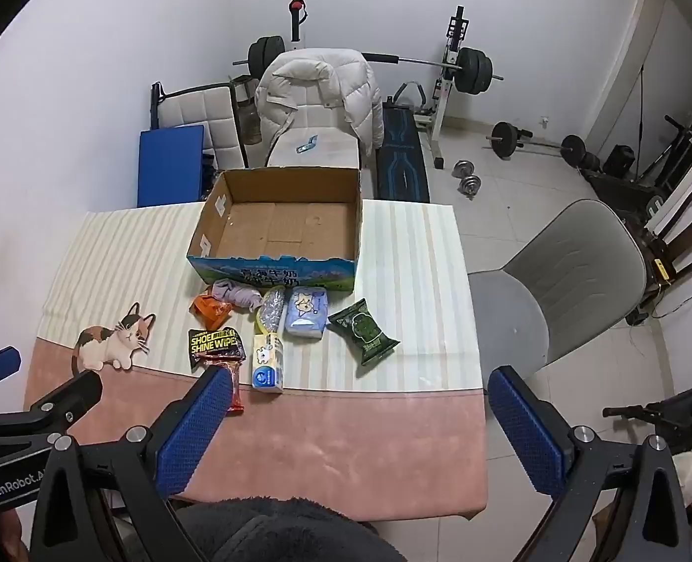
Point to the empty cardboard box, then give the depth in inches. It may not be in the frame, in which case answer NOT_FOUND.
Answer:
(283, 225), 27.6 inches
Under 20 inches from the camera, point (388, 259)?
Answer:
no
Does point (415, 301) appear closer to the camera than the grey chair at (561, 281) in this picture? It may not be in the frame, in which case answer NOT_FOUND.
Answer:
yes
